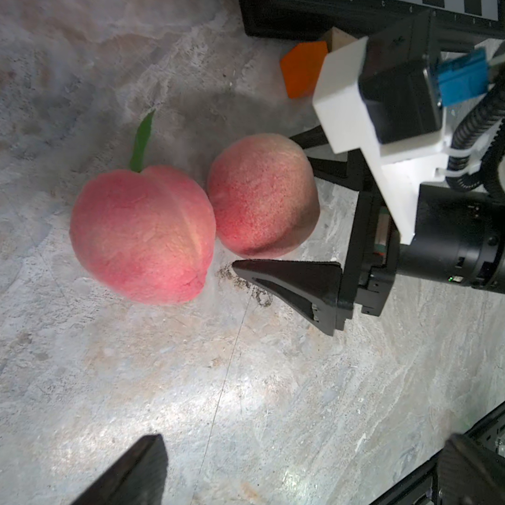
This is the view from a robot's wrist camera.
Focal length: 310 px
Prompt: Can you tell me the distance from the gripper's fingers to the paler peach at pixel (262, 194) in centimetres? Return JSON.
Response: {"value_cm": 14.1}

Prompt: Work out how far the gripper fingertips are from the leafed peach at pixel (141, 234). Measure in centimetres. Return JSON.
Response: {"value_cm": 12.5}

